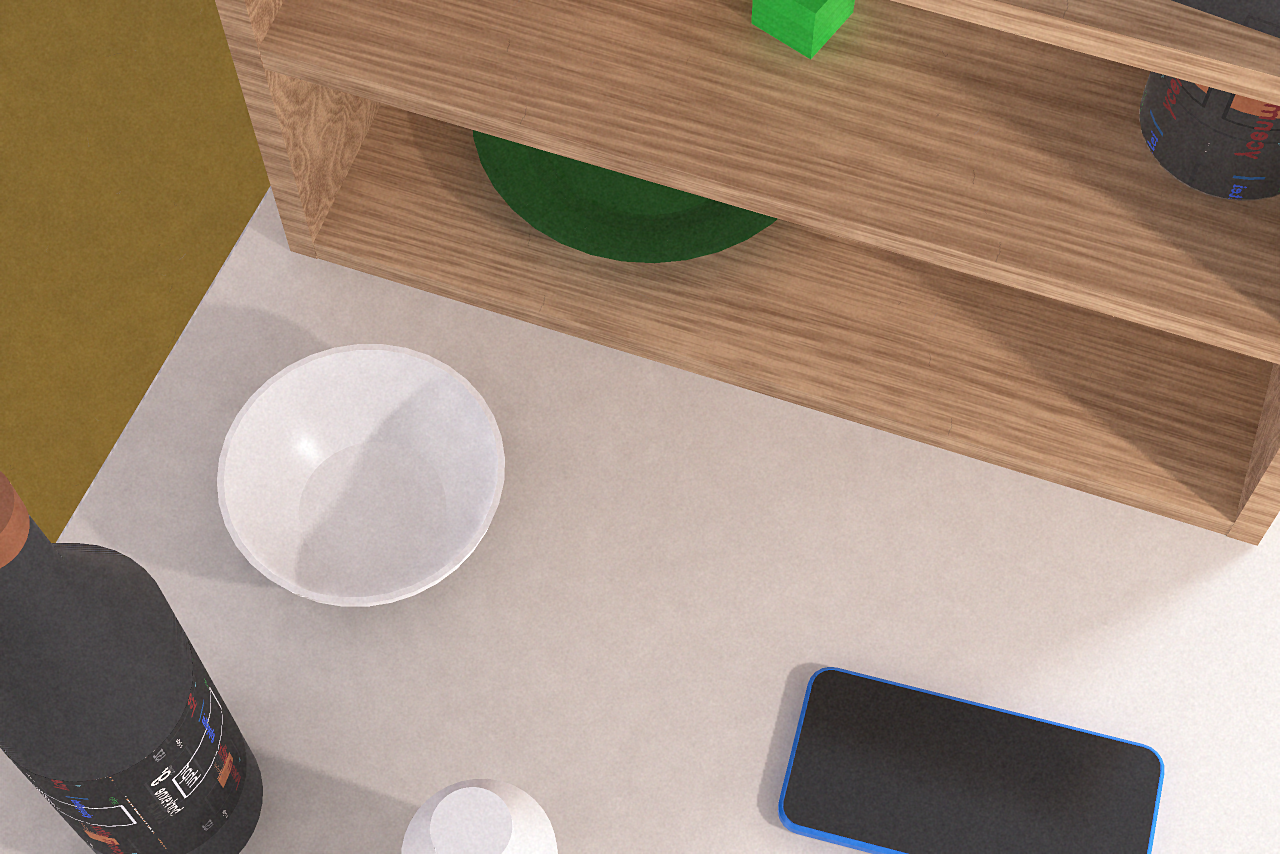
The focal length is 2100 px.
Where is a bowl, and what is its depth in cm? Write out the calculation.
Pixel: (361, 474)
Edge pixels: (238, 413), (483, 535)
Size in the image = sqrt((483 - 238)^2 + (535 - 413)^2) = 274 px
True size: about 12.2 cm
Distance = focal length * true size / size in the image = 2100 * 12.2 / 274 = 93.5 cm
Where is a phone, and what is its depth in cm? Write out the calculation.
Pixel: (960, 776)
Edge pixels: (793, 745), (1153, 835)
Size in the image = sqrt((1153 - 793)^2 + (835 - 745)^2) = 371 px
True size: about 15.3 cm
Distance = focal length * true size / size in the image = 2100 * 15.3 / 371 = 86.6 cm
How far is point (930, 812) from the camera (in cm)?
88.0
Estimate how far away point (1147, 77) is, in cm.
85.4
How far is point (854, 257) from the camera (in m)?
0.994
